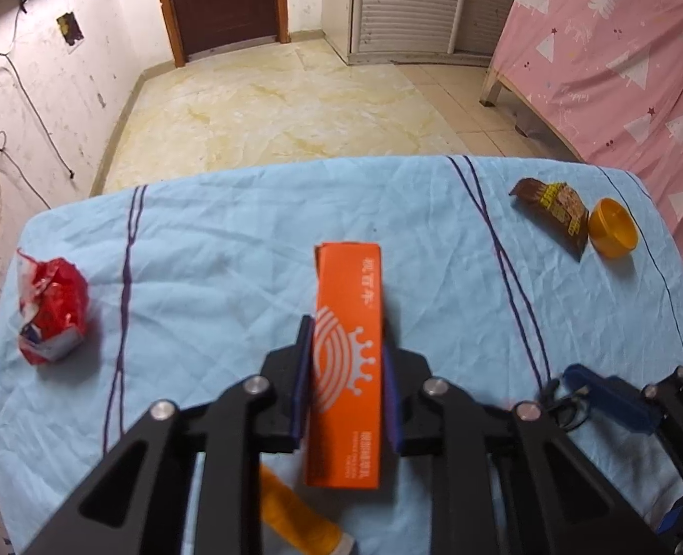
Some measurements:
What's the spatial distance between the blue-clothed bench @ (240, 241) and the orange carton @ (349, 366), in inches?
I get 3.3 in.
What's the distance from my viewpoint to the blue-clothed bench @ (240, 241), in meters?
Somewhere near 0.148 m.
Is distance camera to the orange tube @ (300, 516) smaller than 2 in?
No
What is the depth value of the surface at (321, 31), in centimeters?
Its depth is about 182.2 cm.
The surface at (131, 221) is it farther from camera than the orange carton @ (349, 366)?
Yes
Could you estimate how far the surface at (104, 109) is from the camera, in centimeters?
Its depth is about 112.2 cm.
